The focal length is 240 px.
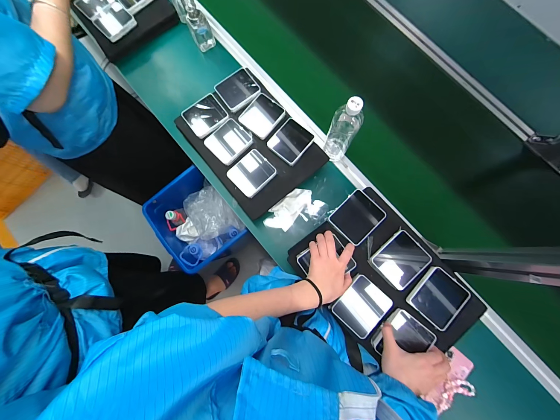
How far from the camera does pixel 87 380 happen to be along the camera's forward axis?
0.551 feet

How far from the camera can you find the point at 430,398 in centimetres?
55.8

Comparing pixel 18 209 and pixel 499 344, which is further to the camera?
pixel 18 209

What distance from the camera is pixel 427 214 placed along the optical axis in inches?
30.21

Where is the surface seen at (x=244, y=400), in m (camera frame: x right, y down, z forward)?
(-0.024, 0.130, 0.162)

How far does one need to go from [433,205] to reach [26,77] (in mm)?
995

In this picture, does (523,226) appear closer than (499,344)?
No

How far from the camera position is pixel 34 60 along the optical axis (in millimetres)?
400

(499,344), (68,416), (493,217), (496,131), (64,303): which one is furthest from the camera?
(493,217)

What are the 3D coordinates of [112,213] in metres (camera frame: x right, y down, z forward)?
(-1.209, 0.026, 1.715)

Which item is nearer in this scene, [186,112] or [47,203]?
[186,112]

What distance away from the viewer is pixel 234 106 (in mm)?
632

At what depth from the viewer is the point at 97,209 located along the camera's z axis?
1693 mm

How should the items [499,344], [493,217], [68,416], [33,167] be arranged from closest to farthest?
[68,416]
[499,344]
[493,217]
[33,167]

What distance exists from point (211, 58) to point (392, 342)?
0.925m

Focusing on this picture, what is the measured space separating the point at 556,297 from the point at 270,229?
0.725 m

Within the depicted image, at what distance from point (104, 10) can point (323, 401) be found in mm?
1076

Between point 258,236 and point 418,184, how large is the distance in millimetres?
548

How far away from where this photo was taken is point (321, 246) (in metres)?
0.475

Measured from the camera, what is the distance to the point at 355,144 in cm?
93.0

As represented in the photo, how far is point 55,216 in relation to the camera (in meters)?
1.621

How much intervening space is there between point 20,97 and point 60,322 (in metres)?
0.390

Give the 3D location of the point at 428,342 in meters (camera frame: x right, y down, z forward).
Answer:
(0.288, 0.258, 0.460)
